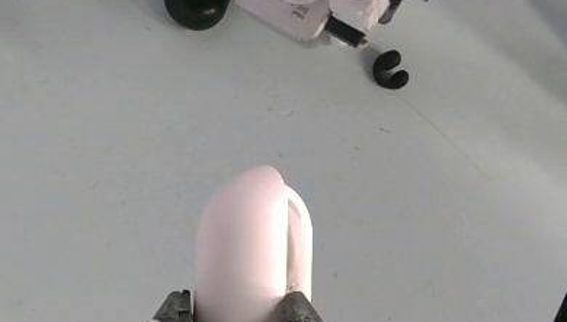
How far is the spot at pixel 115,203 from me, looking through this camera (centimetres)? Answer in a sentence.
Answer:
Judging by eye, the spot at pixel 115,203 is 35.1 centimetres from the camera.
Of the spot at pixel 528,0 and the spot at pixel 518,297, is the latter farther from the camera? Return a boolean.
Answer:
false
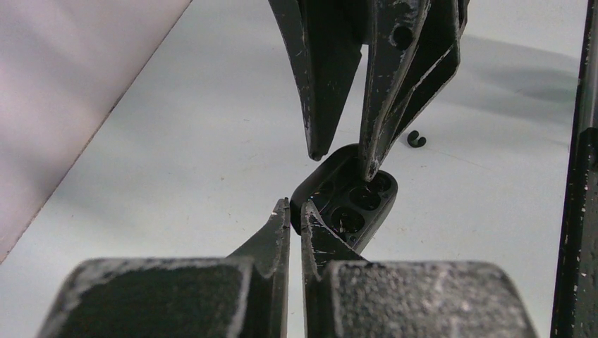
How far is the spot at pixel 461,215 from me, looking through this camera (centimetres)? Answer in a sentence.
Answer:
Judging by eye, the spot at pixel 461,215 is 40.5 centimetres from the camera.
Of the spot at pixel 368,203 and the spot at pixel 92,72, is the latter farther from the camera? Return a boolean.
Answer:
true
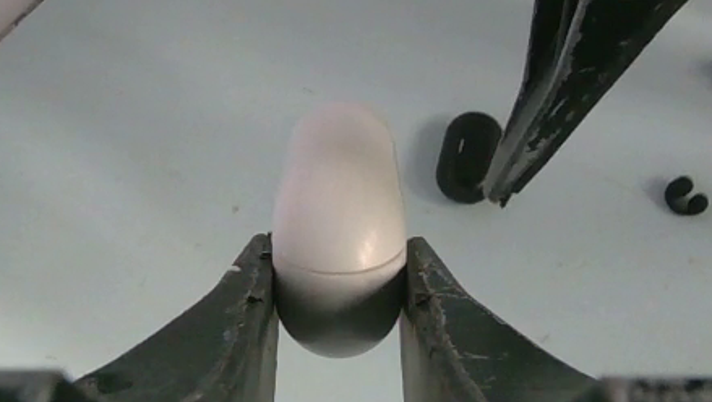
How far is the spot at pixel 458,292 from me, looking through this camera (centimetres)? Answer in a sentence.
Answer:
Judging by eye, the spot at pixel 458,292 is 11.2 centimetres from the camera.
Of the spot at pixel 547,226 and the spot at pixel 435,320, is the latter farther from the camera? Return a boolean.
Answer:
false
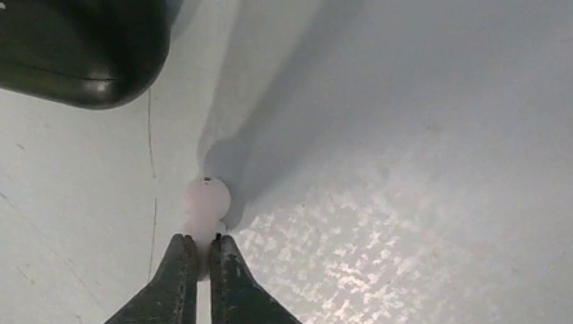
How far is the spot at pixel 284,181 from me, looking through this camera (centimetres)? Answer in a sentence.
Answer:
Judging by eye, the spot at pixel 284,181 is 14.1 centimetres from the camera.
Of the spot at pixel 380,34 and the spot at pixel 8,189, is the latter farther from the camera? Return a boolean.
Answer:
true
